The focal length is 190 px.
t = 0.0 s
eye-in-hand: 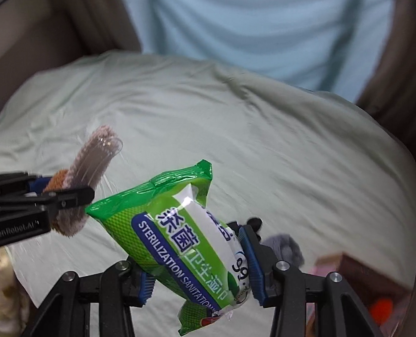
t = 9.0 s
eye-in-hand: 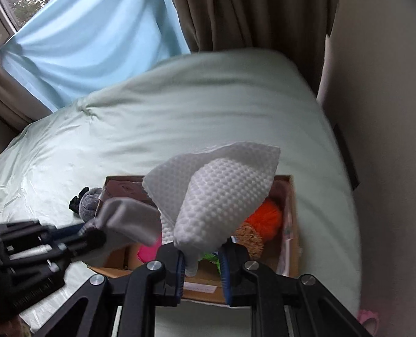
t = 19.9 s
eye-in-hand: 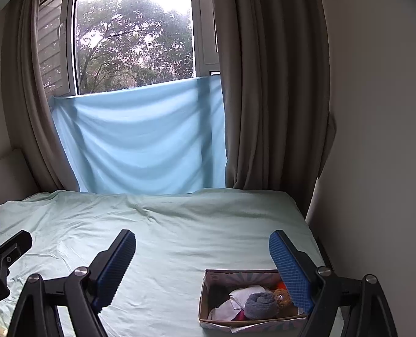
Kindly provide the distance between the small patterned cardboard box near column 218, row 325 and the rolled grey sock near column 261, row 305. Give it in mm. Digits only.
119
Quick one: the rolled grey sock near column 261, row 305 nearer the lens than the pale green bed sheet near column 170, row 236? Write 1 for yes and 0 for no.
1
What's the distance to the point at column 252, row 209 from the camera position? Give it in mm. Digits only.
839
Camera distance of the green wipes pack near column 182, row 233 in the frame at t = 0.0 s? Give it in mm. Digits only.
75
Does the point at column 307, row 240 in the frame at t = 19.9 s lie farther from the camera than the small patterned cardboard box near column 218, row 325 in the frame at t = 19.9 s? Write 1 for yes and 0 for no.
1
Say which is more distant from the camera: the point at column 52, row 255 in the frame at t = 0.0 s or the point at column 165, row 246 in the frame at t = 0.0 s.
point at column 52, row 255 in the frame at t = 0.0 s
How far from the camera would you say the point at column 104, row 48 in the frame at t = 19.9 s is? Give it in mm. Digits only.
886
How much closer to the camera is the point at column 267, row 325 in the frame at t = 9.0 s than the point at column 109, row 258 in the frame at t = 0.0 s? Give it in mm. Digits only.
281
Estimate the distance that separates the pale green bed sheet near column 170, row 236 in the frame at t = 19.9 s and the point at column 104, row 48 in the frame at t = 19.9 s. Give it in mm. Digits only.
1202
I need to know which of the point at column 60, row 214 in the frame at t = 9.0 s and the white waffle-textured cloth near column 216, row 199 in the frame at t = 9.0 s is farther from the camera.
point at column 60, row 214 in the frame at t = 9.0 s
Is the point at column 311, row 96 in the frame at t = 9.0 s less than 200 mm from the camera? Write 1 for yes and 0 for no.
0
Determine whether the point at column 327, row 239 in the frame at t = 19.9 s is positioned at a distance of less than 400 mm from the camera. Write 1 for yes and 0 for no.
0
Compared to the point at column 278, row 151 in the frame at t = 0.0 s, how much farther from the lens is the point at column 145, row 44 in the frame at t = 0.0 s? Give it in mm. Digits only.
479
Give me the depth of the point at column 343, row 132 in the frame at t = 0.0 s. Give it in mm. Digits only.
433
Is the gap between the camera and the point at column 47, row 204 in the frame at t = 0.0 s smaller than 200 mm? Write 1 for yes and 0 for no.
1
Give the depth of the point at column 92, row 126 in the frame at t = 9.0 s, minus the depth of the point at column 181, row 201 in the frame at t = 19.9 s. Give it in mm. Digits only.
-321
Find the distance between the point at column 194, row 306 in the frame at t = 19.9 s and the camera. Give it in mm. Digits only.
463
